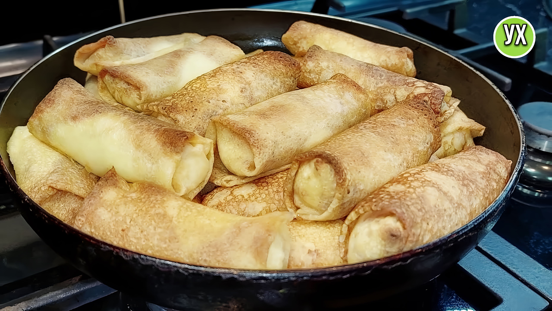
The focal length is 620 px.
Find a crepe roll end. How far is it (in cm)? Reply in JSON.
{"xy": [314, 188], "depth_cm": 32.8}
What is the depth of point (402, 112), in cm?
37.2
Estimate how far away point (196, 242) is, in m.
0.29
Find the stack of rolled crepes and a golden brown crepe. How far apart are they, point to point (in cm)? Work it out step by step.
Stack of rolled crepes: pixel (255, 149), depth ≈ 34.4 cm
Golden brown crepe: pixel (181, 227), depth ≈ 30.0 cm
Difference across the image ≈ 5.1 cm
Depth difference = 34.4 - 30.0 = 4.4 cm
Distance = √(difference across the image² + depth difference²) = √(5.1² + 4.4²) = 6.7 cm
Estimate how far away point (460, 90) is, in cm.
41.9
